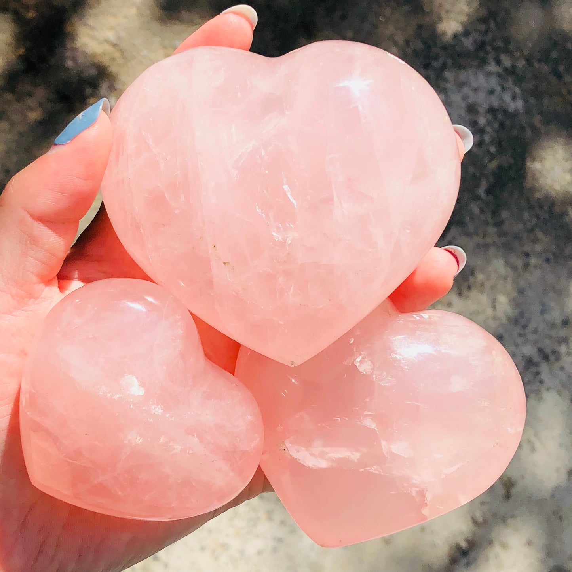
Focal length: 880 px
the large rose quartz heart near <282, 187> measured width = 9.9 cm
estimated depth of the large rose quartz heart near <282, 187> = 24.3 cm
